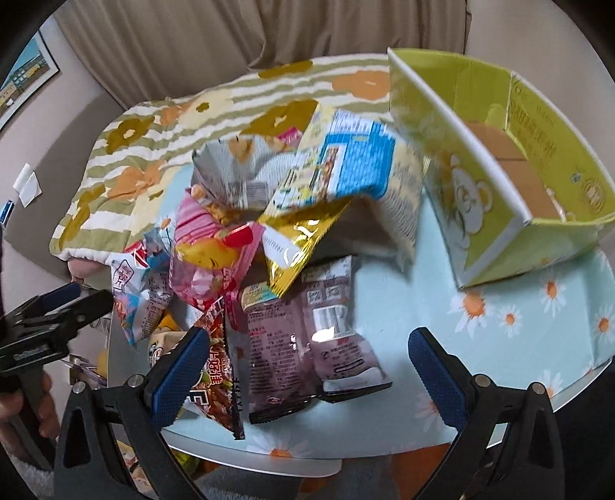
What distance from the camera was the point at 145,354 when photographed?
22.4 cm

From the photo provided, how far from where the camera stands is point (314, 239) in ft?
0.517

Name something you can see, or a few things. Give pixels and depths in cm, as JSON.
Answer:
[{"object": "gold bag", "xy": [300, 238], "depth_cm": 16.2}, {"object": "purple packet", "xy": [301, 334], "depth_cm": 17.4}, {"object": "green cardboard box", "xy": [496, 215], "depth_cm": 10.5}]

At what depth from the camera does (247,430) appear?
0.577 ft

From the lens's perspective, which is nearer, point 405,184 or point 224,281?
point 405,184

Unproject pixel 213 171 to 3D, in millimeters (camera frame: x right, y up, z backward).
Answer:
(-79, 75, -171)

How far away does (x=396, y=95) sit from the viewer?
220 mm

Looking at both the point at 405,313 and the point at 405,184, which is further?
the point at 405,313

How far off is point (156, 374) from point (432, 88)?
421 mm

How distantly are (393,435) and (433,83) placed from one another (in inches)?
17.15

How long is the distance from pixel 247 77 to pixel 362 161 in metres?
1.150

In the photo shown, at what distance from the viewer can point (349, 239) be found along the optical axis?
20.4cm

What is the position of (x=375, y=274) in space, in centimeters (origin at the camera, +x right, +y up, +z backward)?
(6.4, -1.1, -21.9)

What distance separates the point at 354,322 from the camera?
8.07 inches

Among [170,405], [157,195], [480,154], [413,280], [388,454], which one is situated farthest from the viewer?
[157,195]

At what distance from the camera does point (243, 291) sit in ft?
0.670

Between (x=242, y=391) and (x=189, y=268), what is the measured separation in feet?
0.377

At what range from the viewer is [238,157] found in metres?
0.186
